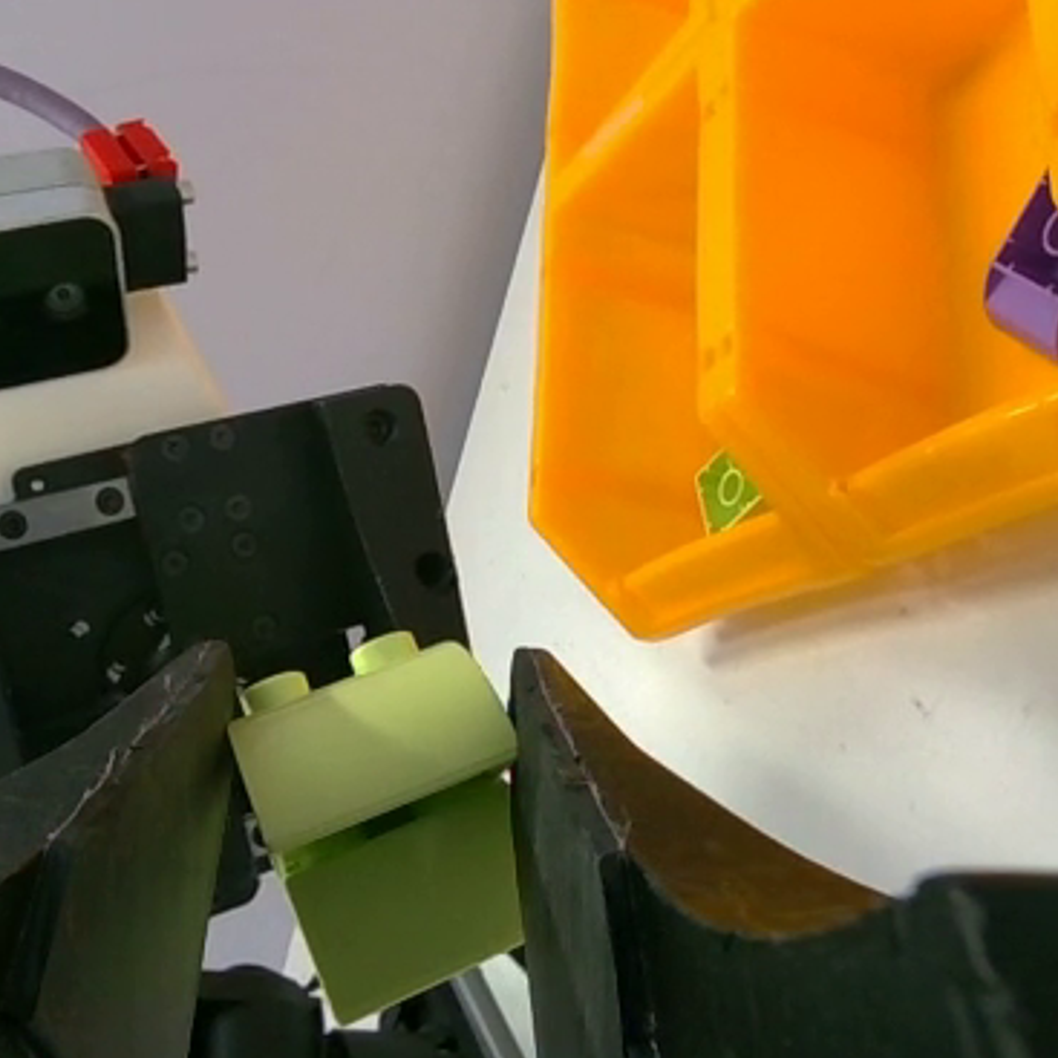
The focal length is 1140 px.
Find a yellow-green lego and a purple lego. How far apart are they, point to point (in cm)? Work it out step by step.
Yellow-green lego: at (373, 771), depth ≈ 13.6 cm
Purple lego: at (1053, 295), depth ≈ 28.1 cm
Difference in the image plane ≈ 18.7 cm
Depth difference = 28.1 - 13.6 = 14.5 cm
Total distance = sqrt(difference in the image plane^2 + depth difference^2) = sqrt(18.7^2 + 14.5^2) = 23.7 cm
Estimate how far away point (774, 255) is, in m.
0.328
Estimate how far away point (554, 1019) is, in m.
0.094
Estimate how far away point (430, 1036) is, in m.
0.557
